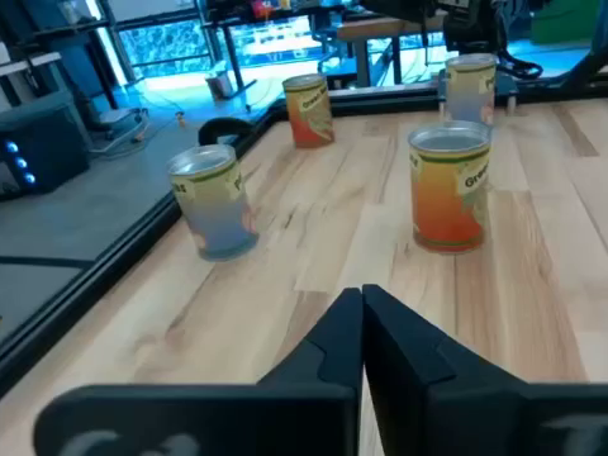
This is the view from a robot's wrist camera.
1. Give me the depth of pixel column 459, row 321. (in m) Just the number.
0.295
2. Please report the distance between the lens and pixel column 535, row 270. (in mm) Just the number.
324
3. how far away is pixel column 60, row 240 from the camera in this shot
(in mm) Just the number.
2324
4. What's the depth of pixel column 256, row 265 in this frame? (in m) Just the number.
0.401
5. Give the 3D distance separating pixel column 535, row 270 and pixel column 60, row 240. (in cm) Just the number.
252.7
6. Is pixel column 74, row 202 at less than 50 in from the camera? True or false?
false
